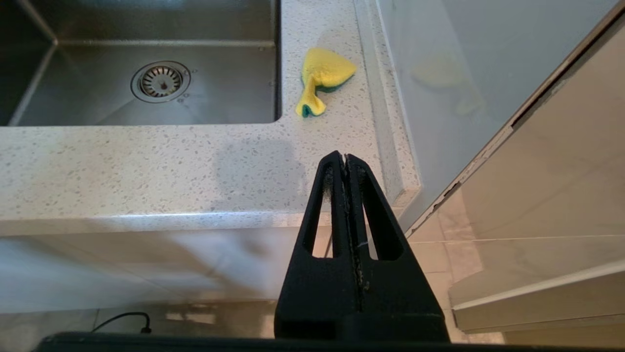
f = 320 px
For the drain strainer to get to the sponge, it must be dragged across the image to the right.
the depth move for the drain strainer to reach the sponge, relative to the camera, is closer
